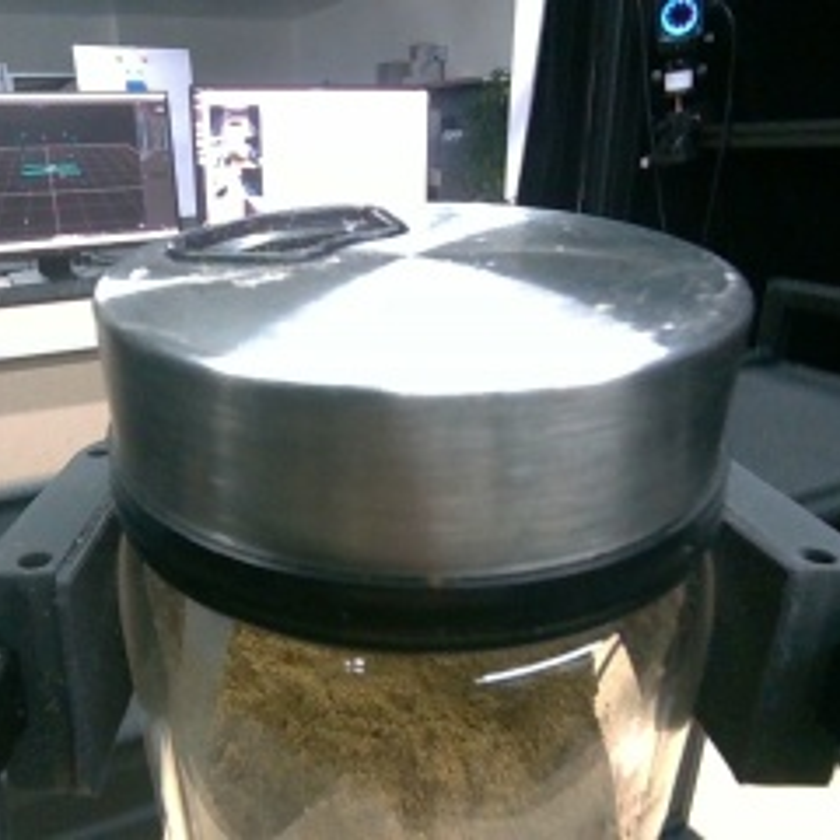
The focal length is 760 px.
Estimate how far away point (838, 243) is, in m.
1.132
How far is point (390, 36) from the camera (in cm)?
515.9
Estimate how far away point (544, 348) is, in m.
0.053
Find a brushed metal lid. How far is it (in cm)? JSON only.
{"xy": [418, 407], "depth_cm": 5.1}
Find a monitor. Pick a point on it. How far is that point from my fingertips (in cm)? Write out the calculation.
Where the fingertips would meet: at (397, 464), depth ≈ 11.2 cm
Monitor: at (36, 169), depth ≈ 171.3 cm
Ahead = object depth − fingertip depth = 171.3 − 11.2 = 160.1 cm
Right of the fingertips ≈ -66.3 cm
Down from the fingertips ≈ -57.3 cm
Straight-line distance = √(ahead² + right² + down²) = √(160.1² + (-66.3)² + (-57.3)²) = 182.5 cm
